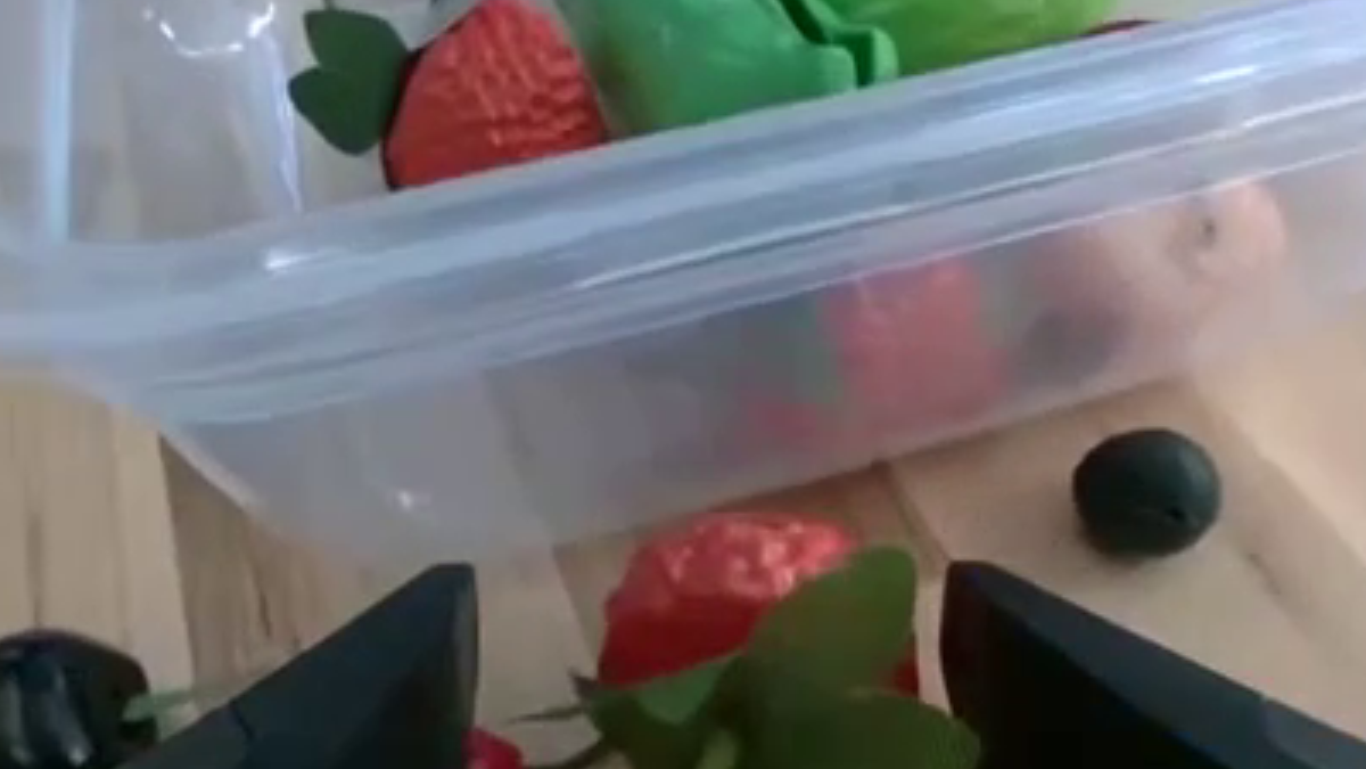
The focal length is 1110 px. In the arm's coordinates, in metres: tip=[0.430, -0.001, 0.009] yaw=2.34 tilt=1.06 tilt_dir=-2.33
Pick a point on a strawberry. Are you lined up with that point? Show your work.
Strawberry: pixel (742, 623)
Going straight down, the gripper lands at: (727, 609)
Gap right in the picture ≈ 0.001 m
Gap up in the picture ≈ -0.003 m
Picture right, in the arm's axes = (cos(yaw), sin(yaw)) = (cos(2.34), sin(2.34)) = (-0.696, 0.718)
Picture up, in the arm's axes = (-sin(yaw), cos(yaw)) = (-0.718, -0.696)
Move = gap right × picture right + gap up × picture up = 0.001 × (-0.696, 0.718) + (-0.003) × (-0.718, -0.696) = (0.001, 0.003) m
Target = tip + move = (0.430, -0.001) + (0.001, 0.003) = (0.431, 0.002) m
Distance to move = √(0.001² + 0.003²) = 0.003 m
Lined up (within 0.02 m)? 0.003 < 0.02, so yes
